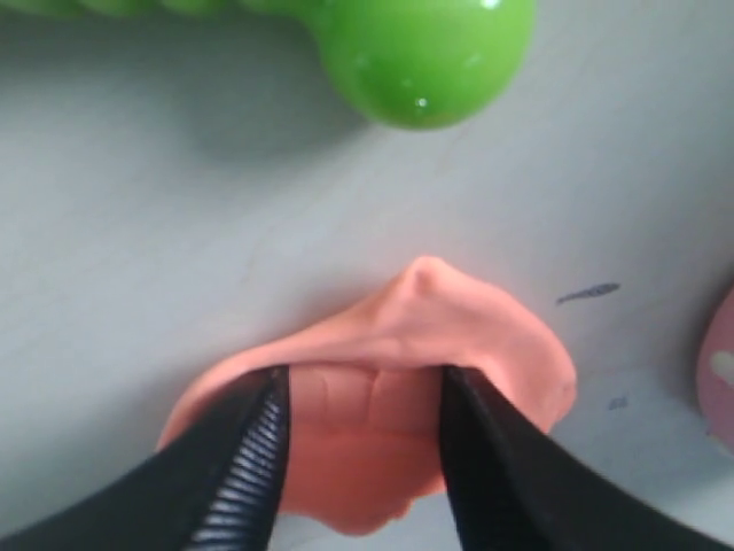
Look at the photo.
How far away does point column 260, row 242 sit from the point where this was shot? 106 millimetres
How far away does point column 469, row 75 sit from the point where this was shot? 72 millimetres
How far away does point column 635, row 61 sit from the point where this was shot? 100 millimetres
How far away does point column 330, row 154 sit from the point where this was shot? 101 millimetres
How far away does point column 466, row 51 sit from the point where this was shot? 70 millimetres
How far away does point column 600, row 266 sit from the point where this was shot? 116 millimetres
